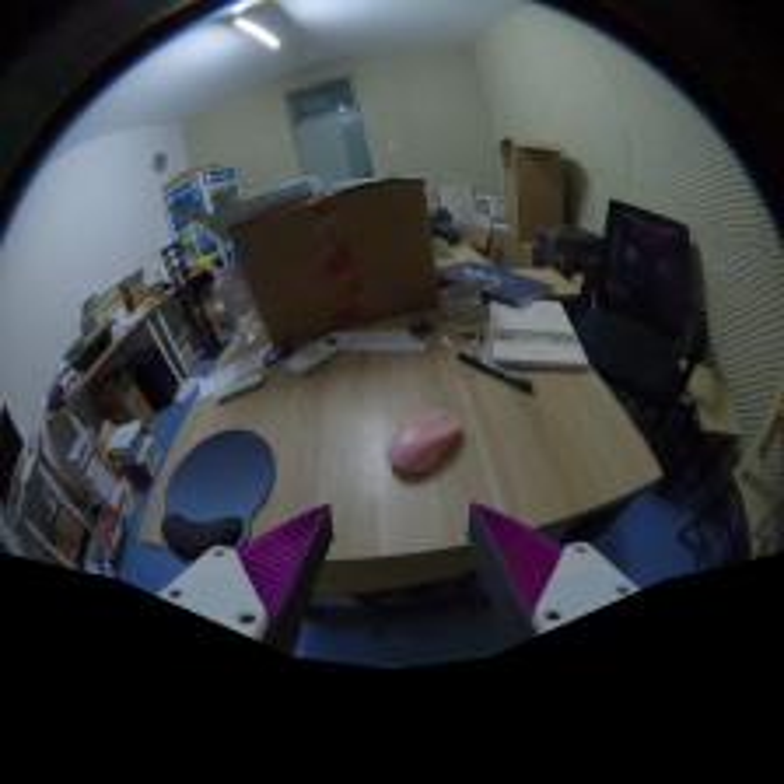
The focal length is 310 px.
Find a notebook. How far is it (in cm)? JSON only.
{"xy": [537, 334], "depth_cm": 53.2}
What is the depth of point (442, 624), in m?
0.757
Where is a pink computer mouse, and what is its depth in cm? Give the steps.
Pixel: (421, 439)
Endpoints: (397, 467), (449, 415)
Size in the image = √((449 − 397)² + (467 − 415)²) = 74 px
Real size ≈ 9.7 cm
Distance from the camera = focal length × real size ÷ size in the image = 310 × 9.7 ÷ 74 = 40.6 cm
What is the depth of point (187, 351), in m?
2.380
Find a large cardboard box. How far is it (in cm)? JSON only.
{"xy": [362, 253], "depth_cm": 59.2}
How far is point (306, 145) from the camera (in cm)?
269.5
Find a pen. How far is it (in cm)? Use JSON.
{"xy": [491, 369], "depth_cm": 48.4}
